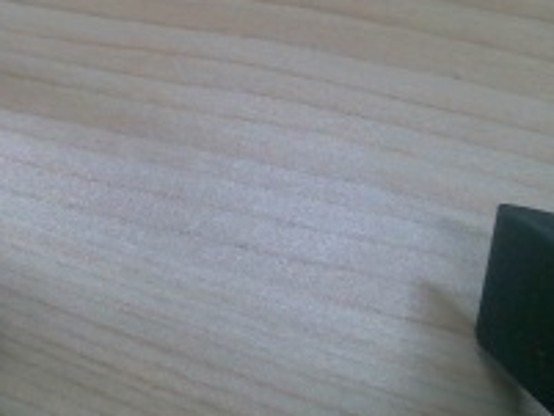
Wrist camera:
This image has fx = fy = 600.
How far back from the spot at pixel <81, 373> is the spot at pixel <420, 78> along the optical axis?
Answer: about 30 millimetres
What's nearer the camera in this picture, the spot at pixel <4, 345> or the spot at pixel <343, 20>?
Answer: the spot at pixel <4, 345>
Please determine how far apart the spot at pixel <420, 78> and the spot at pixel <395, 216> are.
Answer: about 26 millimetres
